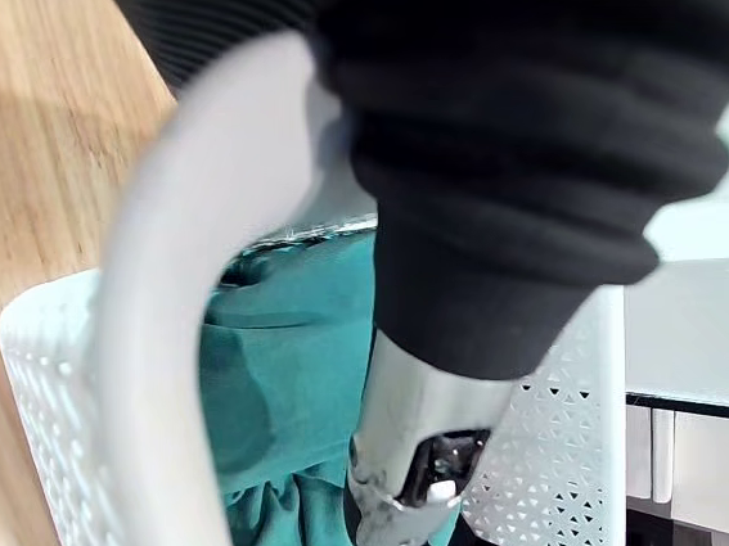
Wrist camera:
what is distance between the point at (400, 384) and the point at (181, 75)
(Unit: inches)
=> 2.7in
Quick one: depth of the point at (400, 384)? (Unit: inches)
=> 2.9in
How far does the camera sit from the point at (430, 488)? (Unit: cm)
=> 8.7cm
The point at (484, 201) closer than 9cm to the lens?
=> Yes
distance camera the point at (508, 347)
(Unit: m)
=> 0.063m
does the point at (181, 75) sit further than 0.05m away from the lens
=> Yes
